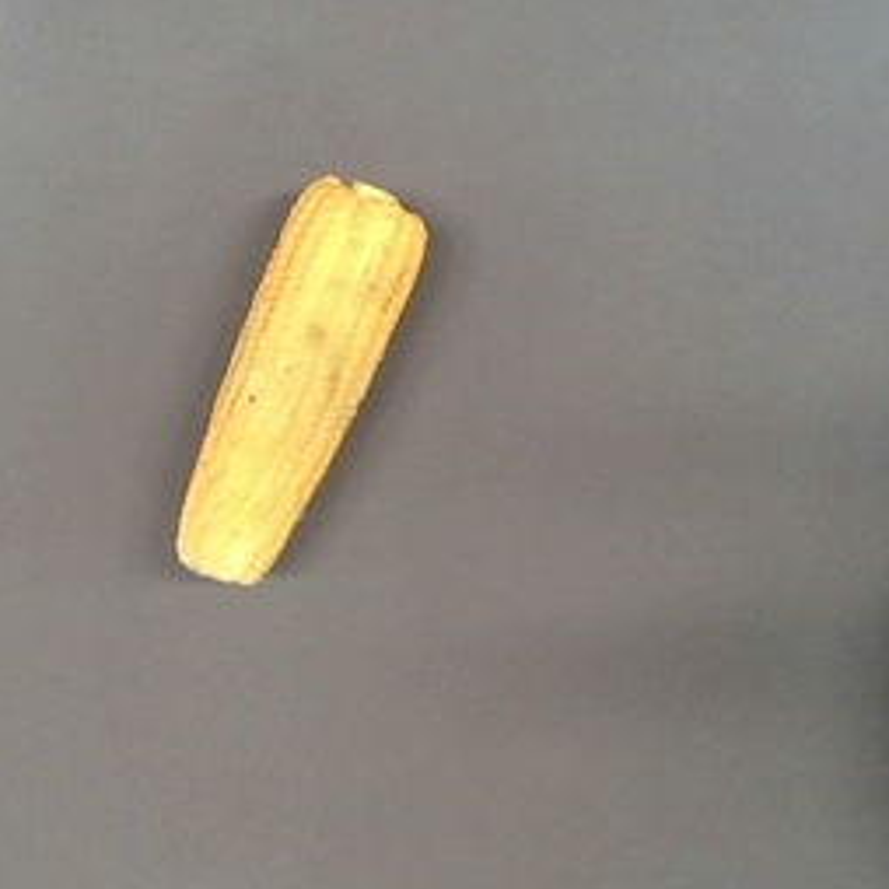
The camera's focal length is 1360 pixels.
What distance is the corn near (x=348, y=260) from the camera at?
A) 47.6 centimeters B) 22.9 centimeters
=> A) 47.6 centimeters
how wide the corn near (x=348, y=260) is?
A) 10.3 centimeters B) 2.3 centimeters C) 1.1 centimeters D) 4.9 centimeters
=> D) 4.9 centimeters
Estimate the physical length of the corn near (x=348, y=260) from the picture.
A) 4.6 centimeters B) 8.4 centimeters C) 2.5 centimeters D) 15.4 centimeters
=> D) 15.4 centimeters
